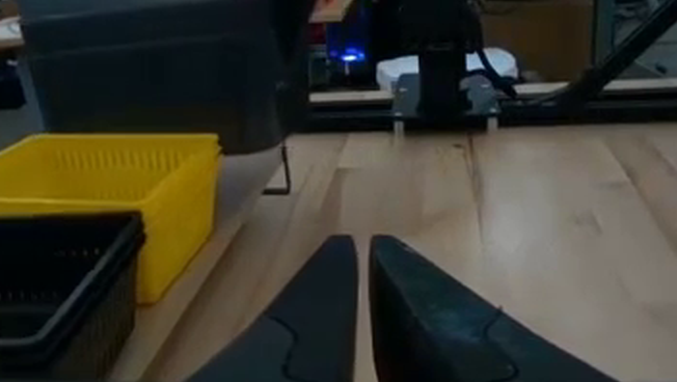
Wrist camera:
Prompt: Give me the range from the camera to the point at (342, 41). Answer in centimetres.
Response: roughly 312.5 cm

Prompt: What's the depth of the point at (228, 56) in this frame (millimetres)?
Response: roughly 452 mm

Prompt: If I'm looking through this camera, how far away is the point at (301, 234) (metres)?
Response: roughly 0.528 m

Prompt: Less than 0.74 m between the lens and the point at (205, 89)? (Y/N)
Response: Y

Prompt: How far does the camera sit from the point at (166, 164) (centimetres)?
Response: roughly 44.9 cm

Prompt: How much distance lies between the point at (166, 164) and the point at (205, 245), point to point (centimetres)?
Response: roughly 6.5 cm

